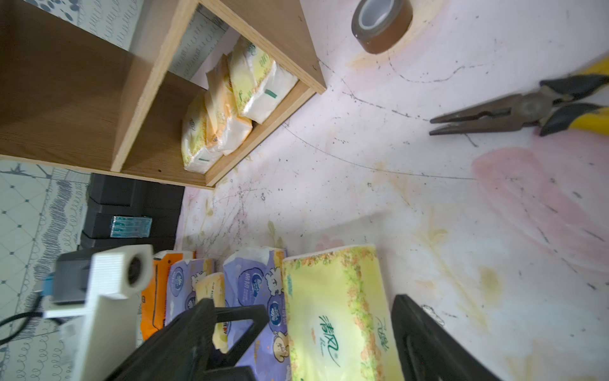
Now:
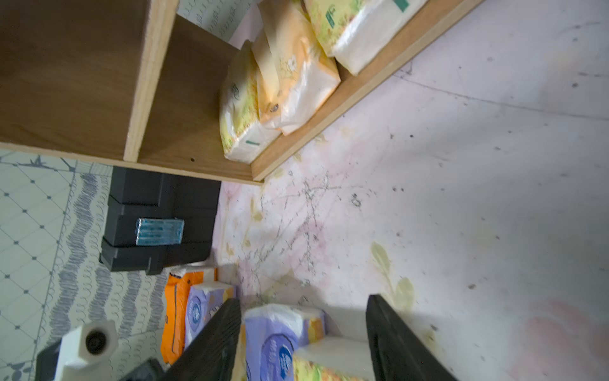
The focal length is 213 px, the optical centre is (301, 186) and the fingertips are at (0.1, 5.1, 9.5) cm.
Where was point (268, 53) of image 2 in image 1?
[212, 105]
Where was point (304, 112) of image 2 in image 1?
[233, 143]
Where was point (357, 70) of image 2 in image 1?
[261, 121]
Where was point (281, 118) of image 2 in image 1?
[218, 146]
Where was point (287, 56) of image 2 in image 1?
[221, 110]
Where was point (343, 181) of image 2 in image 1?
[258, 185]
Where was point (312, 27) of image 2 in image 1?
[234, 97]
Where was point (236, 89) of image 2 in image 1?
[193, 123]
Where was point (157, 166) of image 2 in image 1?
[134, 175]
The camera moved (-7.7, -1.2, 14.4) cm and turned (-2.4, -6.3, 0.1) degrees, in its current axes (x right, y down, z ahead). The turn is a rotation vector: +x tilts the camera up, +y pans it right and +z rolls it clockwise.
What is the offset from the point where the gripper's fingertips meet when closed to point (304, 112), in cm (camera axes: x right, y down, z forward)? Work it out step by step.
Match in image 1: (233, 143)
Lens distortion: small
With the camera's turn undone = (233, 143) rotated by (2.4, 6.3, -0.1) degrees = (257, 135)
Shift in x = 257 − 304 = -47 px
Pixels from centre = 257 − 301 = -44 px
Depth = (focal length × move right − pixels from centre × move ahead) / shift = (213 × (-7.7) − (-44) × 14.4) / (-47) = (-1640.1 − (-633.6)) / (-47) = -1006.5 / (-47) = 21.4 cm
Right of the camera ≈ 0.3 cm
Down from the camera ≈ -6.9 cm
From the fingertips = (right, down, depth) − fingertips = (0.3, -6.9, 21.4) − (0.1, 5.1, 9.5) = (0.2, -12.0, 11.9) cm
Would the fingertips close on that exact spot? no
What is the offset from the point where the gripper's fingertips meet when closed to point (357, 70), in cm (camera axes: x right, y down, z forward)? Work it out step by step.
Match in image 1: (261, 121)
Lens distortion: small
With the camera's turn undone = (261, 121) rotated by (2.4, 6.3, -0.1) degrees = (284, 112)
Shift in x = 284 − 357 = -73 px
Pixels from centre = 284 − 301 = -17 px
Depth = (focal length × move right − pixels from centre × move ahead) / shift = (213 × (-7.7) − (-17) × 14.4) / (-73) = (-1640.1 − (-244.8)) / (-73) = -1395.3 / (-73) = 19.1 cm
Right of the camera ≈ 5.1 cm
Down from the camera ≈ -9.6 cm
From the fingertips = (right, down, depth) − fingertips = (5.1, -9.6, 19.1) − (0.1, 5.1, 9.5) = (5.0, -14.7, 9.6) cm
Would the fingertips close on that exact spot? no
